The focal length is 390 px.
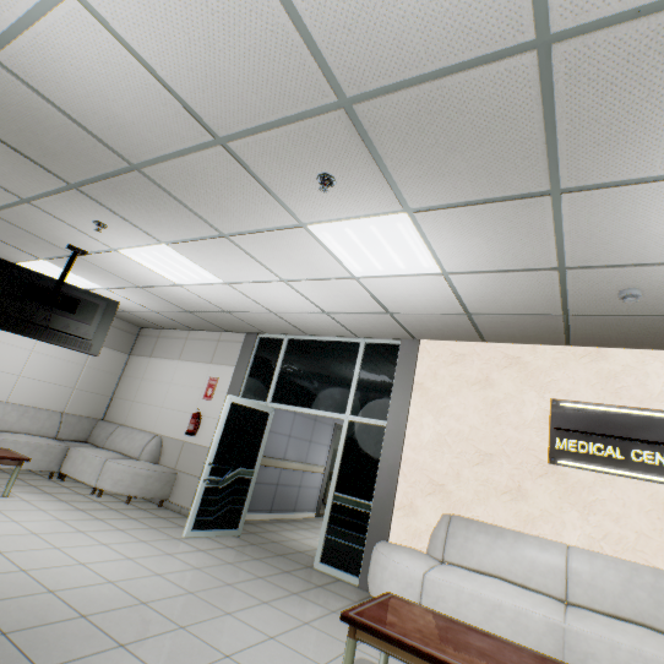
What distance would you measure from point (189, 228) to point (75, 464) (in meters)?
5.74

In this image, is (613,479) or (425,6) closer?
(425,6)

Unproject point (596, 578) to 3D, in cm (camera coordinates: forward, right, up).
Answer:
(369, 252, -234)

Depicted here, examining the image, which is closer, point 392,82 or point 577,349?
point 392,82

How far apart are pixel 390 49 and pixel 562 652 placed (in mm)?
4452

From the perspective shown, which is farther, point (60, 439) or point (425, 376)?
point (60, 439)

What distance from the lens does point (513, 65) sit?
1.70 m

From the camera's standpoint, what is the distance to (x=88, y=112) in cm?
273

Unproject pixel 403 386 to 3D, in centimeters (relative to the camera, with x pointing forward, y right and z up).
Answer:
(564, 105, -77)

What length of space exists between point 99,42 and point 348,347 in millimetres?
4959

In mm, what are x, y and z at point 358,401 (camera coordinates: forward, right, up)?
(6048, 424, -1045)

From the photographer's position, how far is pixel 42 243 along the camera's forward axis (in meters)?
5.52

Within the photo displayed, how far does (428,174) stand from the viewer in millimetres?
2494

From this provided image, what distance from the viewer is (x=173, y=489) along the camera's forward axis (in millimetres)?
7301

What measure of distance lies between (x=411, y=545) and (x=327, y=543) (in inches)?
48.6

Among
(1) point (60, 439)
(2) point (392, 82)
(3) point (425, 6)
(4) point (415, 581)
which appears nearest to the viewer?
(3) point (425, 6)

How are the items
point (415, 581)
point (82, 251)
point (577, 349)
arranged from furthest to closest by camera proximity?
point (82, 251) → point (577, 349) → point (415, 581)

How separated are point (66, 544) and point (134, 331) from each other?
19.3ft

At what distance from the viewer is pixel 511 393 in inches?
192

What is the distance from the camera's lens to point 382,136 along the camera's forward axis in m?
2.29

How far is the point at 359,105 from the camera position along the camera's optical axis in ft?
6.96

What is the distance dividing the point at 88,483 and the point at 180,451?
148cm

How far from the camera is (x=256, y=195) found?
3201mm
